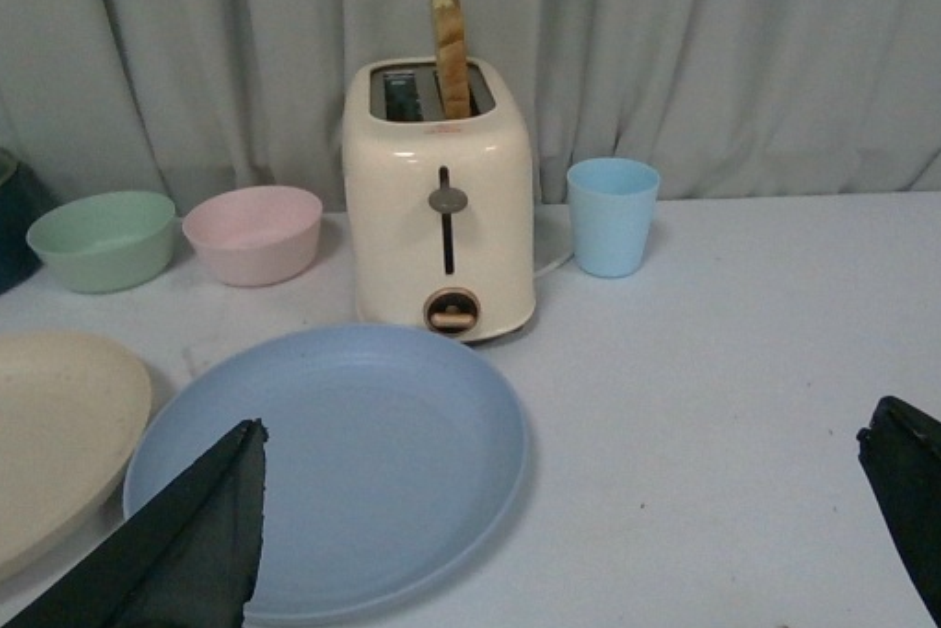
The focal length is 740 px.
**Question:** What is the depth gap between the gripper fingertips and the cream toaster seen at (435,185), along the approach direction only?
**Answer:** About 35.6 cm.

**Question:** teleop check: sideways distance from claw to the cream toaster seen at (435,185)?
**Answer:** Around 3.5 cm left.

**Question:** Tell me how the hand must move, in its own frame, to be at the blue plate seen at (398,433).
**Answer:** It's 5.8 cm left, 26.3 cm down and 27.5 cm forward in the gripper's frame.

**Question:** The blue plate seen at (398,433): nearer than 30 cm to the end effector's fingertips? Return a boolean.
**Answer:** False

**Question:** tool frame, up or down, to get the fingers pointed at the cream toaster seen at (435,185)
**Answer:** The gripper should go down.

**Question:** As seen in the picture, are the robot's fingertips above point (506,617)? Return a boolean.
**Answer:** True.

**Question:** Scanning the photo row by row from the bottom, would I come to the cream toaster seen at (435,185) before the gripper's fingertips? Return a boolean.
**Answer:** False.

